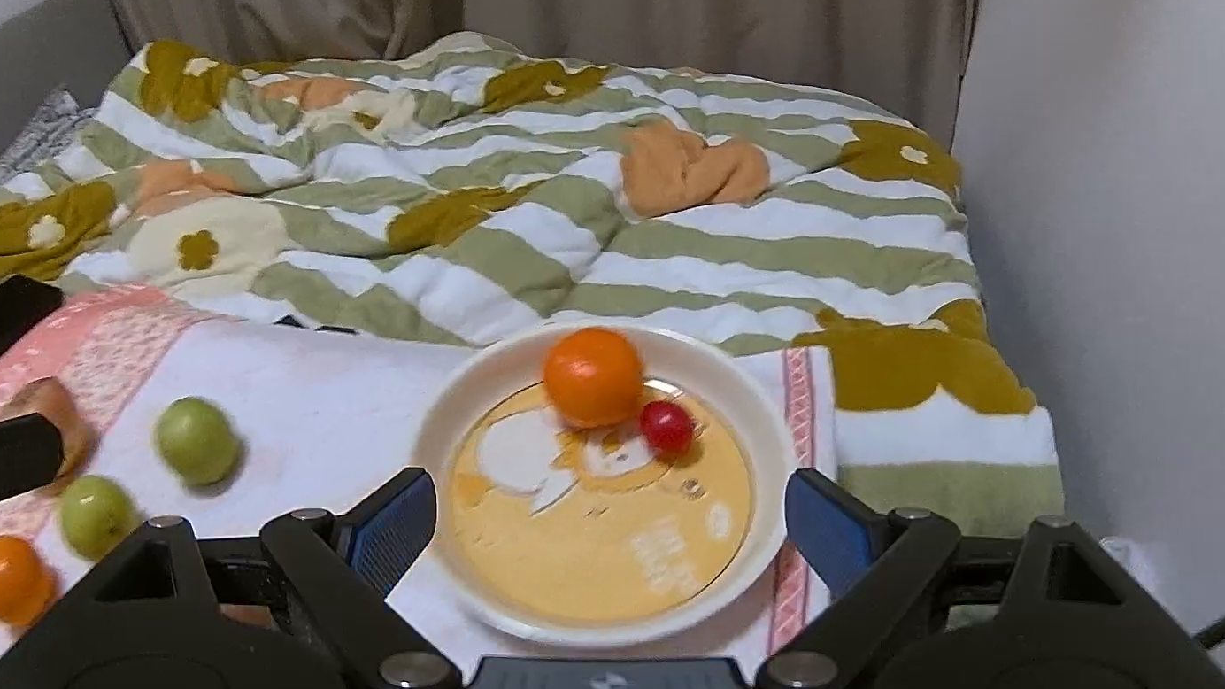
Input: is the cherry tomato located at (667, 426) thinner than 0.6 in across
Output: No
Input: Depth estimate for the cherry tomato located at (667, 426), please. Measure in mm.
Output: About 339 mm
